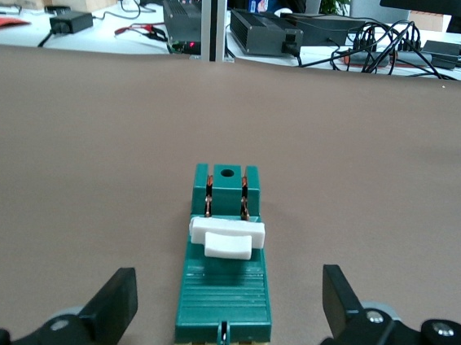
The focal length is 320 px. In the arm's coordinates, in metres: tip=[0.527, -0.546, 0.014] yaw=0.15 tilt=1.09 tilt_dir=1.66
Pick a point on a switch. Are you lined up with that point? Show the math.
Switch: pixel (225, 289)
Going straight down, the gripper lands at: (231, 273)
Gap right in the picture ≈ -0.003 m
Gap up in the picture ≈ -0.015 m
Picture right, in the arm's axes = (cos(yaw), sin(yaw)) = (cos(0.15), sin(0.15)) = (0.989, 0.149)
Picture up, in the arm's axes = (-sin(yaw), cos(yaw)) = (-0.149, 0.989)
Move = gap right · picture right + gap up · picture up = -0.003 · (0.989, 0.149) + (-0.015) · (-0.149, 0.989) = (-0.001, -0.015) m
Target = tip + move = (0.527, -0.546) + (-0.001, -0.015) = (0.526, -0.561) m
Distance to move = √((-0.001)² + (-0.015)²) = 0.015 m
Lined up (within 0.02 m)? 0.015 < 0.02, so yes
